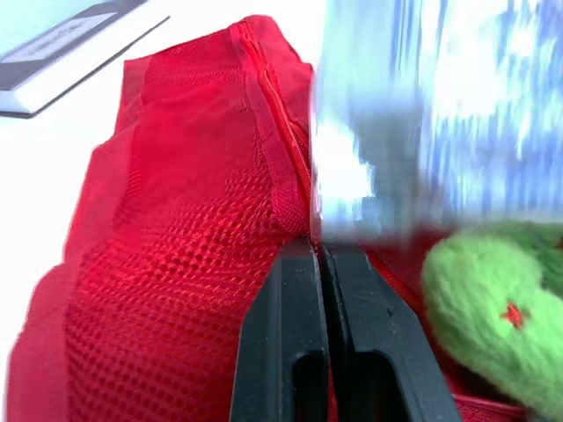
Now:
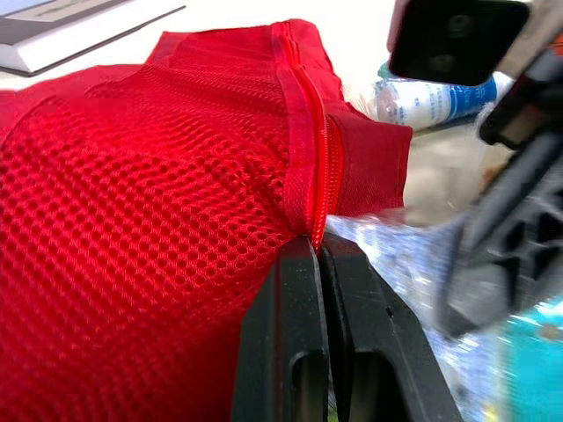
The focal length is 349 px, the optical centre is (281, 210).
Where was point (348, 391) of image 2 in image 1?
on the gripper
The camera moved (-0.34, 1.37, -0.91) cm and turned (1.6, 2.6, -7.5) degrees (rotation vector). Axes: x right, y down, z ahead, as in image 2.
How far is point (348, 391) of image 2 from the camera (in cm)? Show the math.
Match in image 1: it moves with the camera, so can't triangulate
Depth by eye ≈ 6.1 cm
